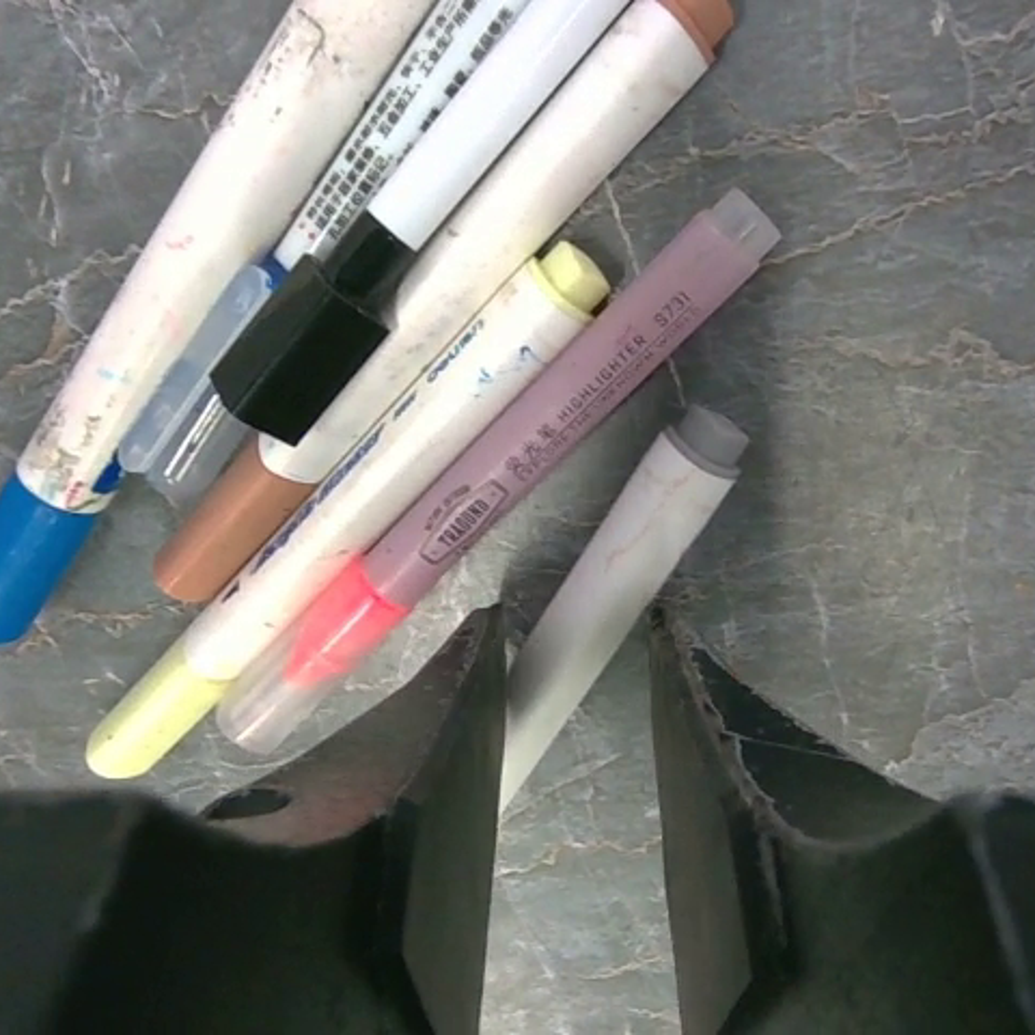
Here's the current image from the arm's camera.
- Give me the depth of the white pen at (335, 44). Answer in inches. Round it. Write numbers in words.
- Five inches.
- Please estimate the real-world length of the pink pen at (704, 268), taking its longest visible dimension. Answer in inches. Round it. Write numbers in words.
- Five inches.
- Work out which of the pink pen at (704, 268) and the blue cap at (5, 576) is closer to the camera.
- The pink pen.
